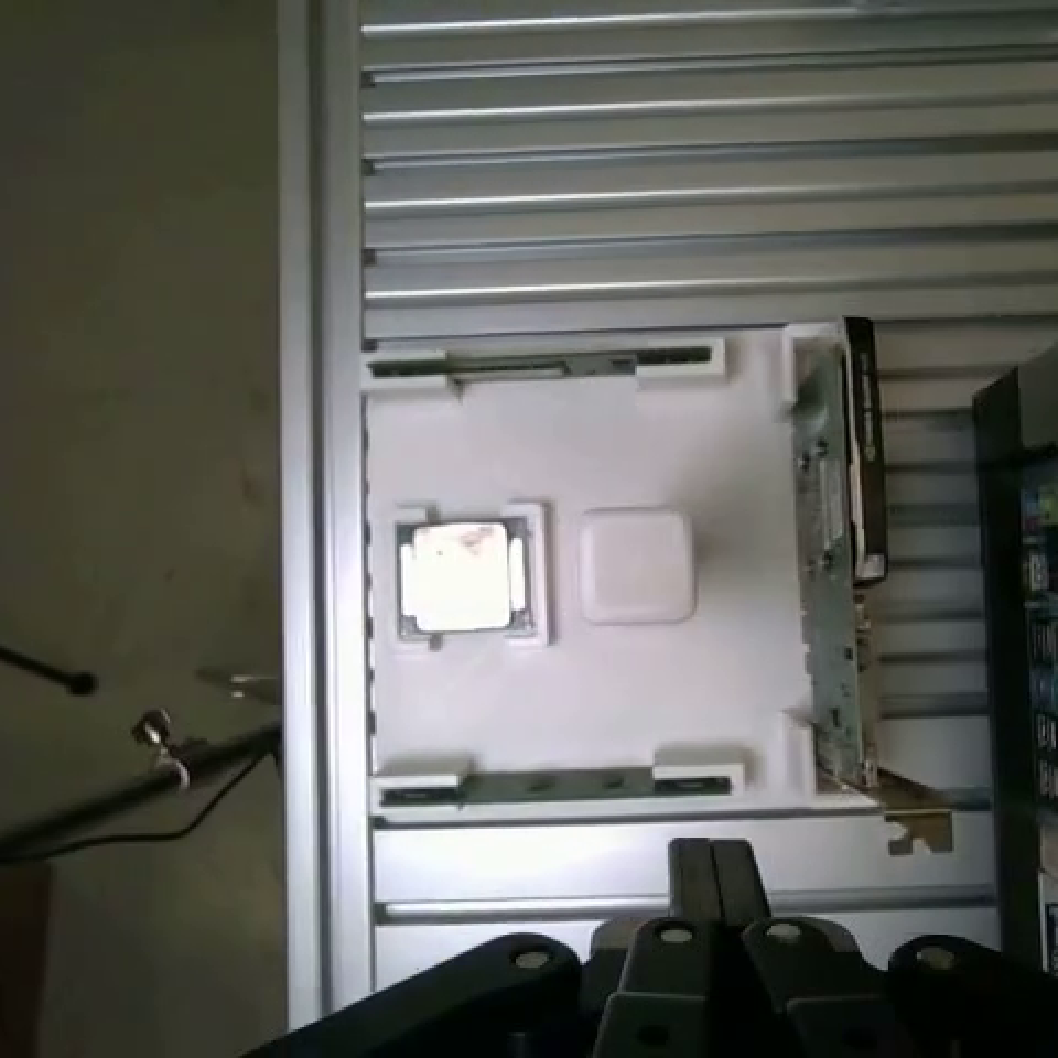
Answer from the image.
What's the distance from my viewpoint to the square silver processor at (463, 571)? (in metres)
Roughly 0.343 metres
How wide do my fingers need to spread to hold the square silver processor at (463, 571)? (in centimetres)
Roughly 5.1 centimetres
